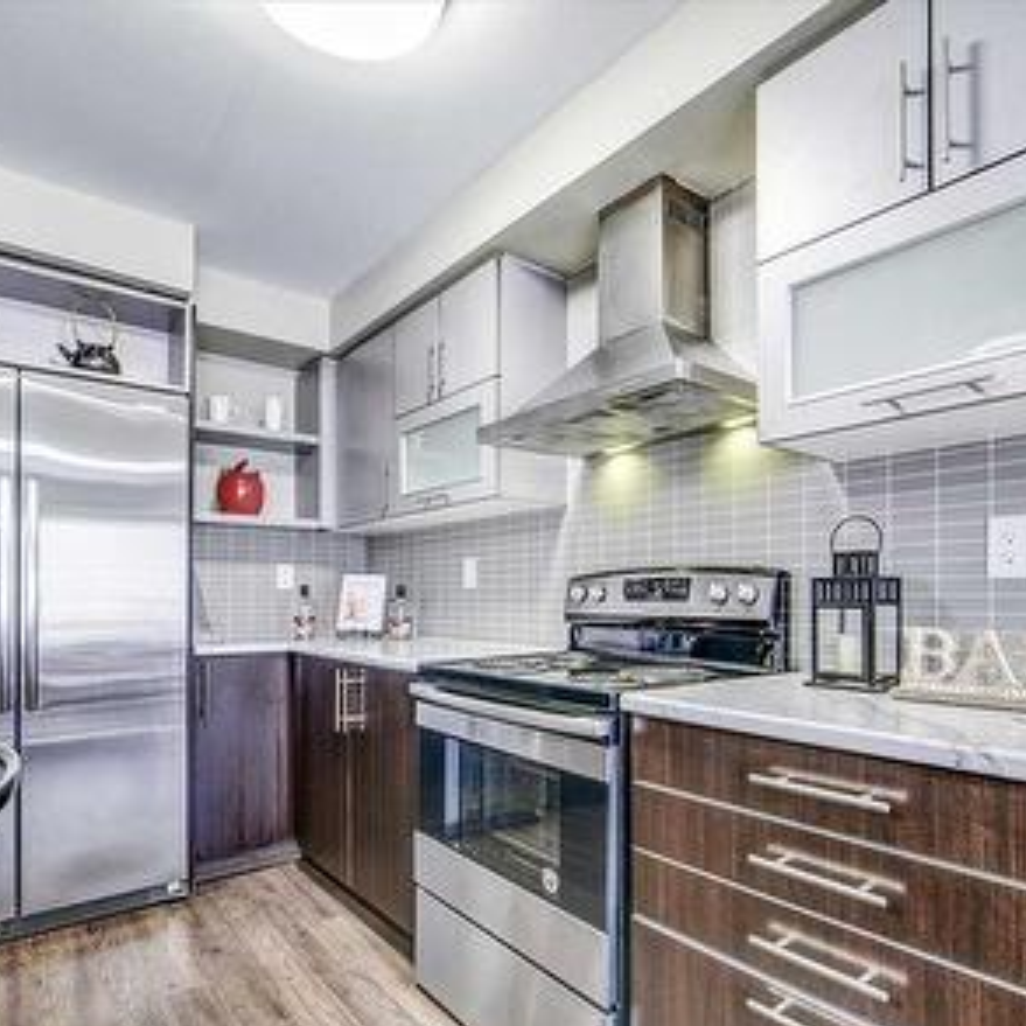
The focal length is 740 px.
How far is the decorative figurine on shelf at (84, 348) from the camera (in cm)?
263.3
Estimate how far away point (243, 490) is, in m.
3.193
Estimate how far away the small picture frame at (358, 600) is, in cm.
340.3
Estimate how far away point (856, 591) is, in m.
1.604
